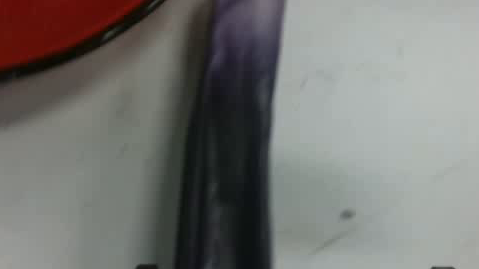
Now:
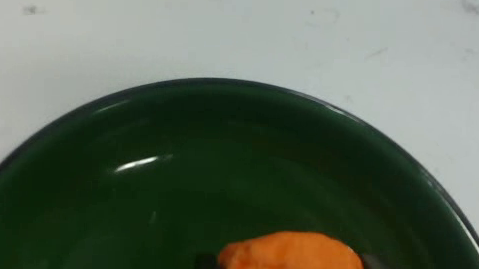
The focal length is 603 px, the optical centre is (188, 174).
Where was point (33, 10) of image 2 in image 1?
out of view
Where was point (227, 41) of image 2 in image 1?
out of view
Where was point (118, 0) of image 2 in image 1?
out of view
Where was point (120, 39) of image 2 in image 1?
out of view
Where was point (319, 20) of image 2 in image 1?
out of view
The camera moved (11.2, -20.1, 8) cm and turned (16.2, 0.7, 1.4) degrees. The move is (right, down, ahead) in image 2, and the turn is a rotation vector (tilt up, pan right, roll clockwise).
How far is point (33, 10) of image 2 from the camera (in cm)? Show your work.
In image 1: out of view, so can't triangulate
Depth ~ 31.7 cm
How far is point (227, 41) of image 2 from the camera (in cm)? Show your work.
In image 1: out of view, so can't triangulate
Depth ~ 31.2 cm
